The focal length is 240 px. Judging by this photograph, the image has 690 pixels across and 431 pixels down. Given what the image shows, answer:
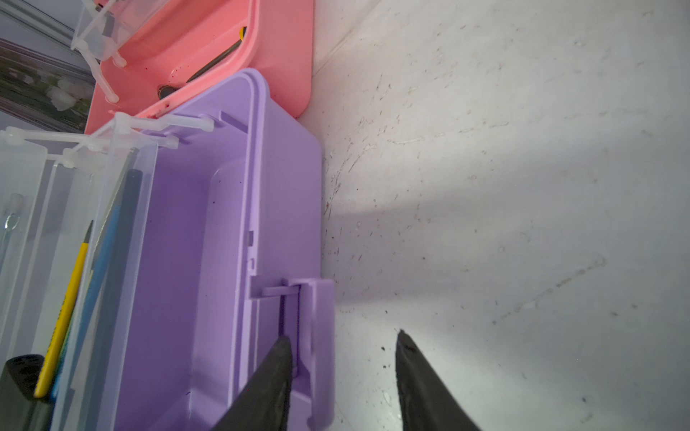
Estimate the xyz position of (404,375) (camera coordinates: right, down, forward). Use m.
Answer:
(0.022, 0.053, 0.084)

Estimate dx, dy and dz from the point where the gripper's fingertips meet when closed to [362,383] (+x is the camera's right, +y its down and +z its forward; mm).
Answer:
(13, 48, 54)

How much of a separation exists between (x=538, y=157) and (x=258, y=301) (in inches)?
6.12

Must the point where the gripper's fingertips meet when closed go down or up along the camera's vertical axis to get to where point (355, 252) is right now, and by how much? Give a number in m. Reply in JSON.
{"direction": "up", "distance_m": 0.025}

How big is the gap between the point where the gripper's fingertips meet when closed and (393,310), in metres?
0.061

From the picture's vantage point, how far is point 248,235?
0.390 feet

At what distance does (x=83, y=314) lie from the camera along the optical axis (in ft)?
0.476

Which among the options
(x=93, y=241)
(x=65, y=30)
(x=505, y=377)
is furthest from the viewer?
(x=65, y=30)

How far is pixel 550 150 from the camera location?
0.413 feet

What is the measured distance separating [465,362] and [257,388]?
0.109 metres

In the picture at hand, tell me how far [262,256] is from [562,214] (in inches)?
5.82

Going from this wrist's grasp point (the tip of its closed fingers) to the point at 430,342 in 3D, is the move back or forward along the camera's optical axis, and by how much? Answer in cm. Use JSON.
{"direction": "forward", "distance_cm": 4.0}

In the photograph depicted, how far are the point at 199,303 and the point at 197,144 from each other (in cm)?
13.6

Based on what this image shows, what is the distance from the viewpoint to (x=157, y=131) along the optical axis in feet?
0.579

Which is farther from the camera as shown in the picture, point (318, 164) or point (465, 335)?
point (318, 164)

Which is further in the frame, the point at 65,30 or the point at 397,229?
the point at 65,30

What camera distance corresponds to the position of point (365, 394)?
0.147 meters

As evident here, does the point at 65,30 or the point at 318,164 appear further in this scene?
the point at 65,30

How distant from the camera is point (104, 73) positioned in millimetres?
293

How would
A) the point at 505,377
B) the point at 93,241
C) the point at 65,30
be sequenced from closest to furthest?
the point at 505,377 → the point at 93,241 → the point at 65,30

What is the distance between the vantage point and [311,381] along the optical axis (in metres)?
0.094

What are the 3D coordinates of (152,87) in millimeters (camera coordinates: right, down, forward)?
(-263, -161, 336)

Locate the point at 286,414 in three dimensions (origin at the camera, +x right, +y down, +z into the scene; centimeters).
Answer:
(-1.9, 6.8, 8.7)

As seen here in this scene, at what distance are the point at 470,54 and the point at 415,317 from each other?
157 mm

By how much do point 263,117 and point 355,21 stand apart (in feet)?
0.448

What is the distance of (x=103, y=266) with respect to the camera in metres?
0.154

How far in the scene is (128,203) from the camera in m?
0.166
